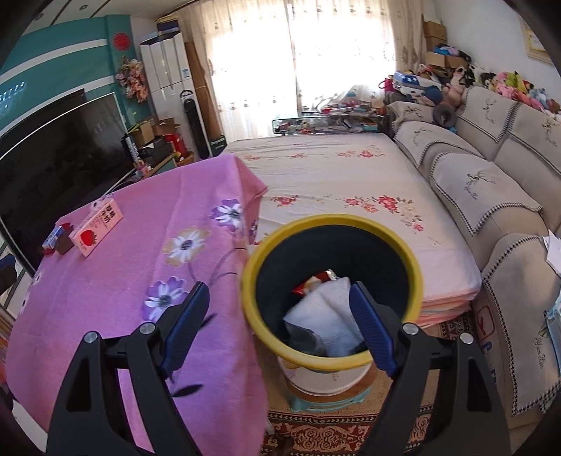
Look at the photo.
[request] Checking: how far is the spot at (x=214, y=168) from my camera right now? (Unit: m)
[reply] Roughly 0.408 m from the viewpoint.
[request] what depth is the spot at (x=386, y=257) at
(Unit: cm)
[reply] About 29.5 cm.
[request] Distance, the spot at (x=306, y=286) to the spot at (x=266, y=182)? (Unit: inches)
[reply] It comes to 46.1 in.
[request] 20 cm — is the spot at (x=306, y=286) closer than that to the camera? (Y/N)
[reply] N
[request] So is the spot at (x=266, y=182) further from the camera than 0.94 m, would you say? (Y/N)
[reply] Y
